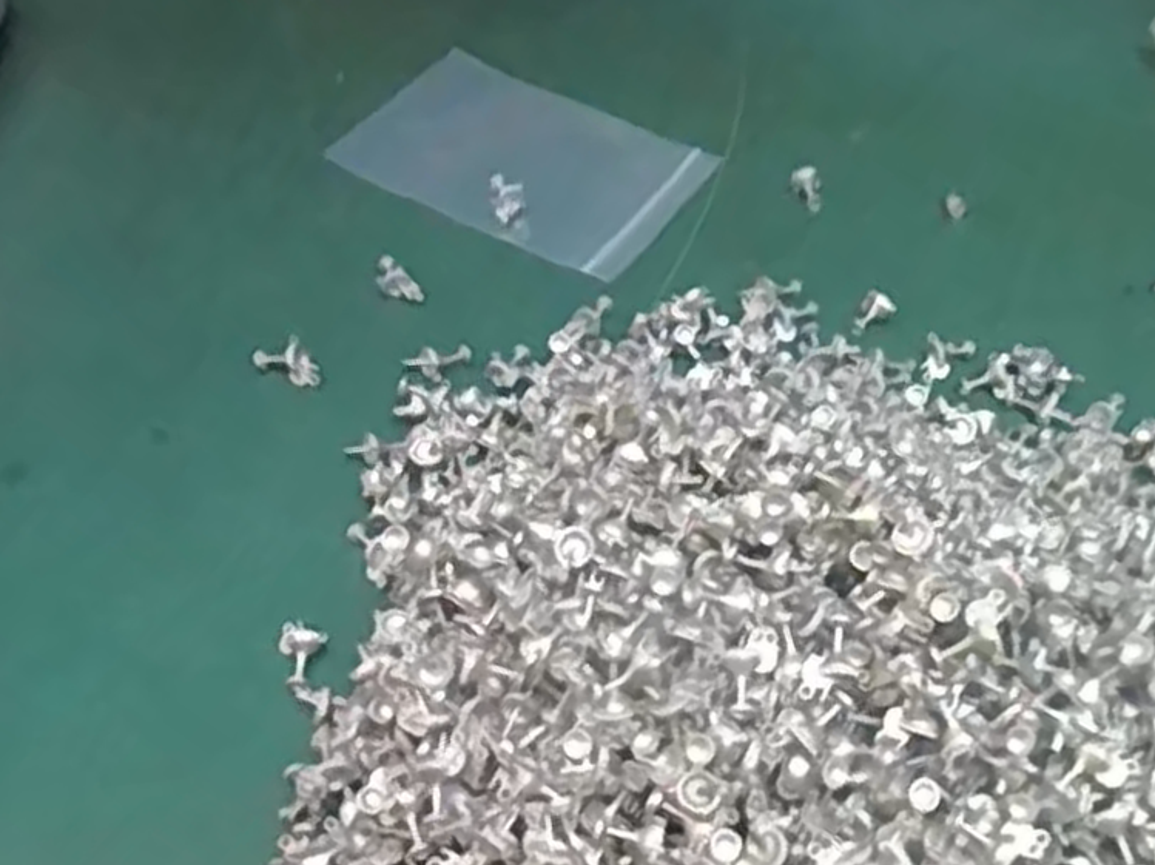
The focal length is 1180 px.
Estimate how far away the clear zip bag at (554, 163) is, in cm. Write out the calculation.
Opposite edges: (326, 155), (718, 163)
Physical span ~ 14.2 cm
Span in the image = sqrt((718 - 326)**2 + (163 - 155)**2) = 392 px
Depth = focal length * physical span / span in the image = 1180 * 14.2 / 392 = 42.7 cm
